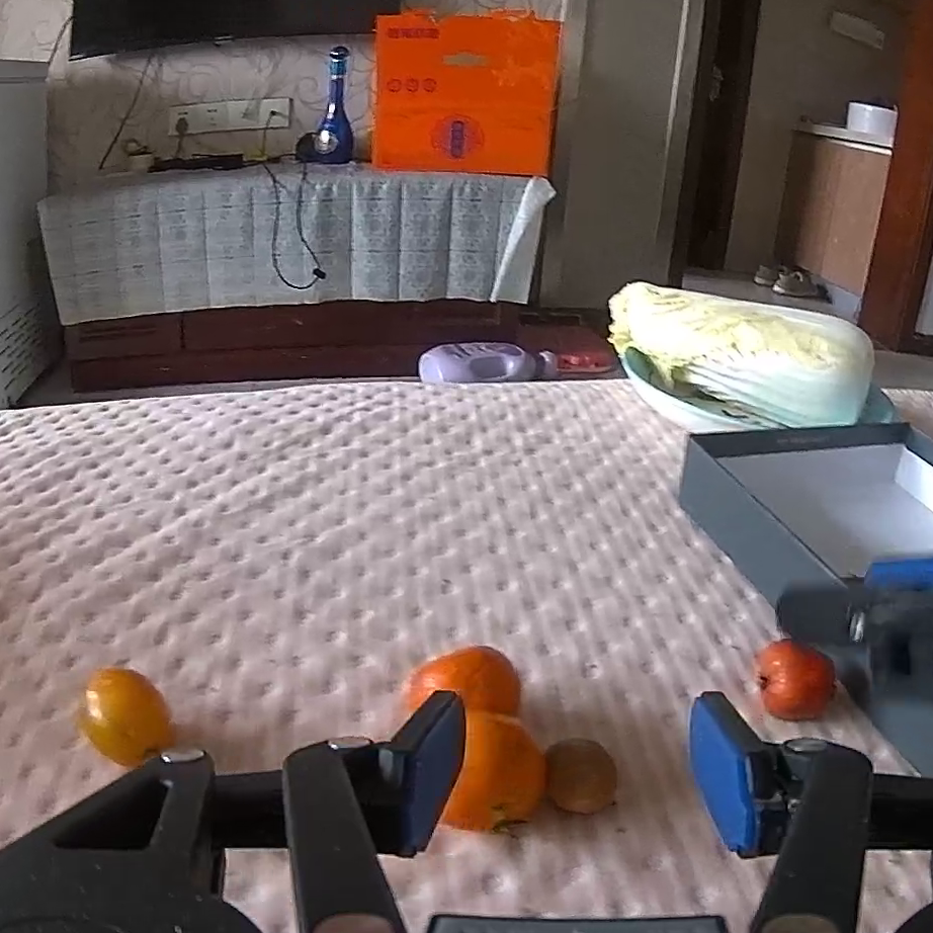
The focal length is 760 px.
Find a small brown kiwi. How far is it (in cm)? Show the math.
Pixel: (582, 774)
Endpoints: (546, 778), (618, 776)
Size in the image = √((618 - 546)² + (778 - 776)²) = 72 px
Real size ≈ 2.3 cm
Distance = focal length × real size / size in the image = 760 × 2.3 / 72 = 24.3 cm
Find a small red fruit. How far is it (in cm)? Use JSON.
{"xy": [796, 678], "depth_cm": 27.1}
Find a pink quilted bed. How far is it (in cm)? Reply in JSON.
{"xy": [228, 526], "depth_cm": 35.7}
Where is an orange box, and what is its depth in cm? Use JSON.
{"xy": [468, 93], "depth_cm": 145.8}
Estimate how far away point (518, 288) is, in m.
1.73
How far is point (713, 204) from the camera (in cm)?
333.0
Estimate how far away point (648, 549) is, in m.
0.38
